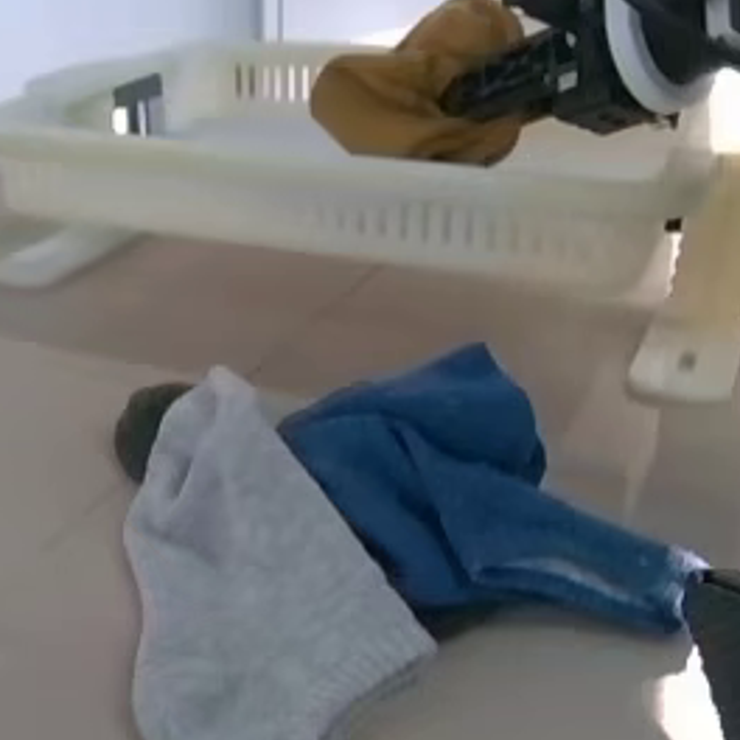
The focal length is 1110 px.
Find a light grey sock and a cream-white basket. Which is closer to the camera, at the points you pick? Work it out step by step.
Light grey sock: pixel (276, 626), depth ≈ 34.4 cm
Cream-white basket: pixel (592, 228), depth ≈ 43.1 cm
Depths: 34.4 < 43.1
Closer to the camera: light grey sock
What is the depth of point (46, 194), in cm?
55.5
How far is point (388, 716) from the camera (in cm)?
32.9
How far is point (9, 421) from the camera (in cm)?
50.5
